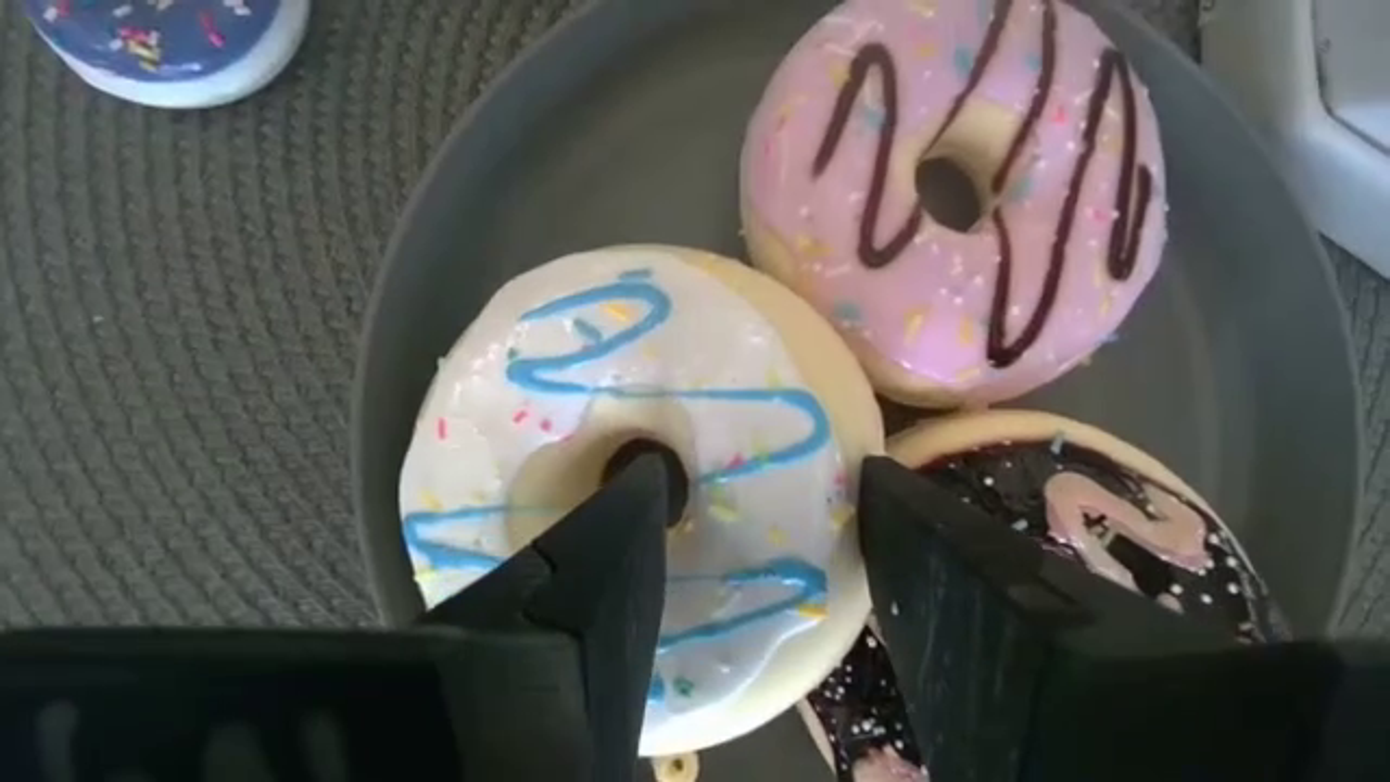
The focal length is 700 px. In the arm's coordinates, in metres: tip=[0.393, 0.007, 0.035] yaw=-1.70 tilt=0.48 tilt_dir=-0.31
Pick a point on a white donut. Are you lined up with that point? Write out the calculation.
White donut: at (639, 344)
Spot straight below the gripper: (762, 510)
Offset right in the picture ~ -0.019 m
Offset up in the picture ~ 0.028 m
Picture right, in the arm's axes = (cos(yaw), sin(yaw)) = (cos(-1.70), sin(-1.70)) = (-0.129, -0.992)
Picture up, in the arm's axes = (-sin(yaw), cos(yaw)) = (0.992, -0.129)
Move = offset right * picture right + offset up * picture up = -0.019 * (-0.129, -0.992) + 0.028 * (0.992, -0.129) = (0.030, 0.015) m
New position = tip + move = (0.393, 0.007) + (0.030, 0.015) = (0.423, 0.022) m
Length of the move = sqrt(0.030**2 + 0.015**2) = 0.034 m
Lined up (within 0.02 m)? 0.034 >= 0.02, so no
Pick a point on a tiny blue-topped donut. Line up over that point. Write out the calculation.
Tiny blue-topped donut: at (170, 53)
Spot straight below the gripper: (762, 510)
Offset right in the picture ~ -0.106 m
Offset up in the picture ~ 0.083 m
Picture right, in the arm's axes = (cos(yaw), sin(yaw)) = (cos(-1.70), sin(-1.70)) = (-0.129, -0.992)
Picture up, in the arm's axes = (-sin(yaw), cos(yaw)) = (0.992, -0.129)
Move = offset right * picture right + offset up * picture up = -0.106 * (-0.129, -0.992) + 0.083 * (0.992, -0.129) = (0.096, 0.094) m
New position = tip + move = (0.393, 0.007) + (0.096, 0.094) = (0.489, 0.101) m
Length of the move = sqrt(0.096**2 + 0.094**2) = 0.134 m
Lined up before moving (within 0.02 m)? 0.134 >= 0.02, so no
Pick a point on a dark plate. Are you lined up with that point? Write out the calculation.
Dark plate: at (587, 161)
Spot straight below the gripper: (762, 510)
Offset right in the picture ~ -0.030 m
Offset up in the picture ~ 0.072 m
Picture right, in the arm's axes = (cos(yaw), sin(yaw)) = (cos(-1.70), sin(-1.70)) = (-0.129, -0.992)
Picture up, in the arm's axes = (-sin(yaw), cos(yaw)) = (0.992, -0.129)
Move = offset right * picture right + offset up * picture up = -0.030 * (-0.129, -0.992) + 0.072 * (0.992, -0.129) = (0.075, 0.020) m
New position = tip + move = (0.393, 0.007) + (0.075, 0.020) = (0.468, 0.027) m
Length of the move = sqrt(0.075**2 + 0.020**2) = 0.078 m
Lined up (within 0.02 m)? 0.078 >= 0.02, so no
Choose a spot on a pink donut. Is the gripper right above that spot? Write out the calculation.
Pink donut: at (978, 283)
Spot straight below the gripper: (762, 510)
Offset right in the picture ~ 0.042 m
Offset up in the picture ~ 0.041 m
Picture right, in the arm's axes = (cos(yaw), sin(yaw)) = (cos(-1.70), sin(-1.70)) = (-0.129, -0.992)
Picture up, in the arm's axes = (-sin(yaw), cos(yaw)) = (0.992, -0.129)
Move = offset right * picture right + offset up * picture up = 0.042 * (-0.129, -0.992) + 0.041 * (0.992, -0.129) = (0.035, -0.047) m
New position = tip + move = (0.393, 0.007) + (0.035, -0.047) = (0.428, -0.040) m
Length of the move = sqrt(0.035**2 + (-0.047)**2) = 0.059 m
Lined up (within 0.02 m)? 0.059 >= 0.02, so no
